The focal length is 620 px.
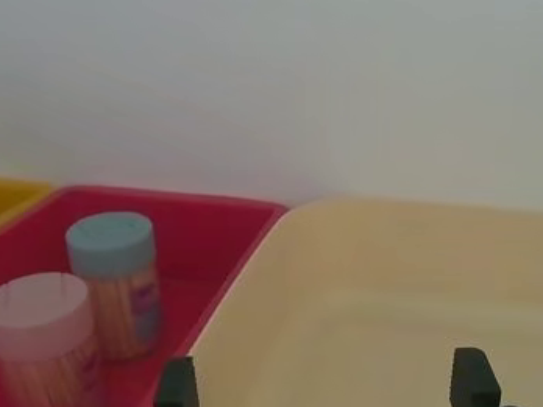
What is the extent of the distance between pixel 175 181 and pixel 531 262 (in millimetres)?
250

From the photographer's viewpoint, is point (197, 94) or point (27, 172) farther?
point (27, 172)

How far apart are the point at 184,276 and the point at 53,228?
0.320 feet

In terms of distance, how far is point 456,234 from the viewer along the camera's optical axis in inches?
15.52

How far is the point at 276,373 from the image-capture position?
359 millimetres

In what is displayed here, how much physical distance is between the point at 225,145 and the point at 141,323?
0.14 m

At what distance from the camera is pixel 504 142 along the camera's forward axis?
0.38 meters

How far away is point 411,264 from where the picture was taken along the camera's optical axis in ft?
1.34

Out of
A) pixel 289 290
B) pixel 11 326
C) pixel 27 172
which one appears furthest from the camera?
pixel 27 172

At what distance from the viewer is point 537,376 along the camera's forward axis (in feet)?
1.15

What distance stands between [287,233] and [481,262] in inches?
5.10

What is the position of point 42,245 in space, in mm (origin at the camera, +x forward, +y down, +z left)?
(425, 29, 156)

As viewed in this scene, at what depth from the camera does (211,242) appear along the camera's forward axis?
435 mm

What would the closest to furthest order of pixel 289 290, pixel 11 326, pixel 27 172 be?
pixel 11 326 → pixel 289 290 → pixel 27 172

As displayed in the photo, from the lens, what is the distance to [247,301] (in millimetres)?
322

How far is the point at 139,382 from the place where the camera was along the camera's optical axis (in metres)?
0.36

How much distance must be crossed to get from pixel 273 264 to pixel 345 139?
0.10m

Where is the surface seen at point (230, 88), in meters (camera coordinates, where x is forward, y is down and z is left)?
(0.415, -0.076, 0.027)

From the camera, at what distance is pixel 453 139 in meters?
0.39

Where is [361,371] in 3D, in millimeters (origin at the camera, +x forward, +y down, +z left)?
(361, 101, -54)

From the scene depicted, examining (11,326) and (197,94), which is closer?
(11,326)

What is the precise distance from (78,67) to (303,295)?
0.722ft

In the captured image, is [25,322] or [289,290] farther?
[289,290]
